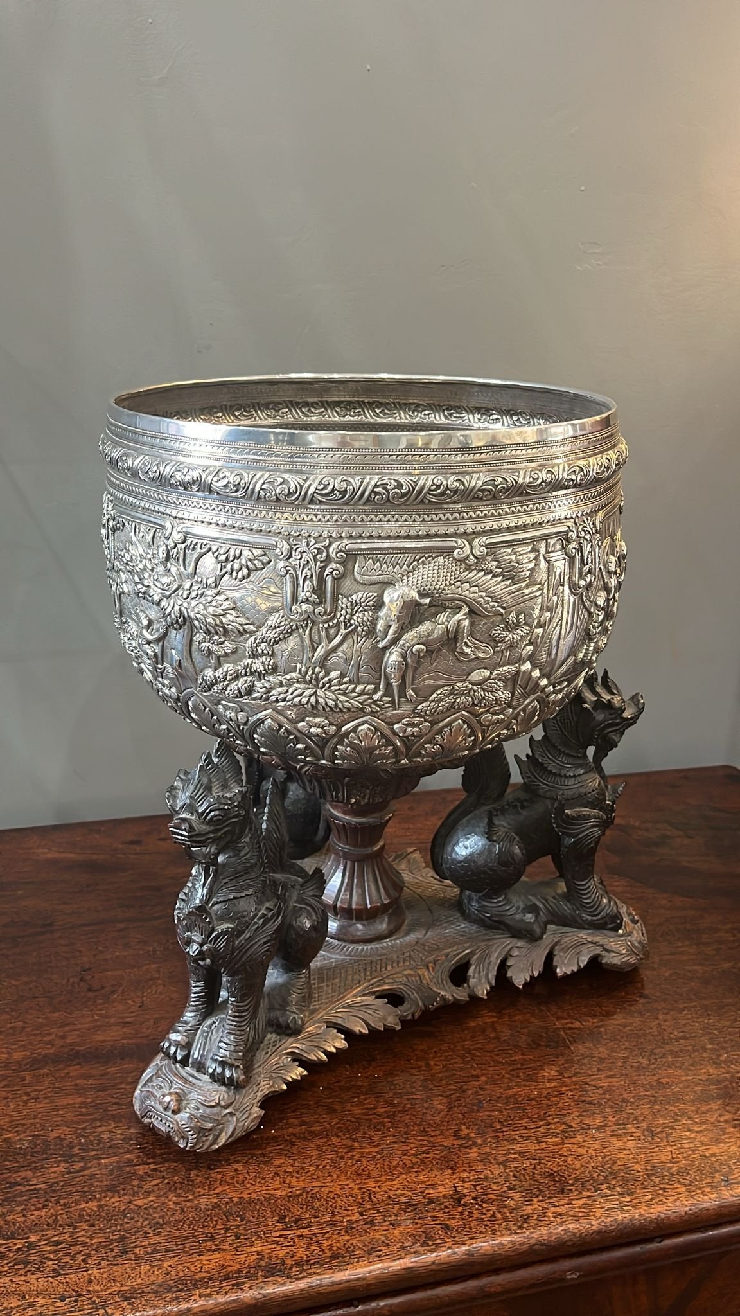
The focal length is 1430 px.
Input: Now find how far the embossed silver bowl at x=362, y=561 is from the carved foliage base at x=367, y=1004.
Output: 0.306 m
Input: Now find how far the spot at pixel x=425, y=301 is from the spot at pixel x=690, y=85.
Output: 0.250 m
Input: Now find how far the spot at pixel x=719, y=459 is from the spot at pixel x=311, y=172.
Output: 0.413 m
Input: How far does the camera sit from the carved foliage base at x=367, y=1004?
Output: 0.847 m
